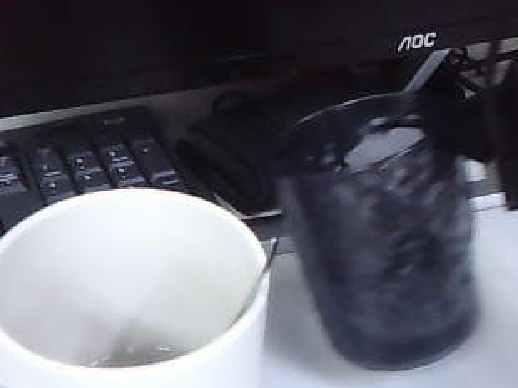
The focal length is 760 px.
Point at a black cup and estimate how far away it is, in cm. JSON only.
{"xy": [373, 198], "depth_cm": 28.3}
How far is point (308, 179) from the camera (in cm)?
29.1
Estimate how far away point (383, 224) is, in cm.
29.0
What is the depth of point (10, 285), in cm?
23.1
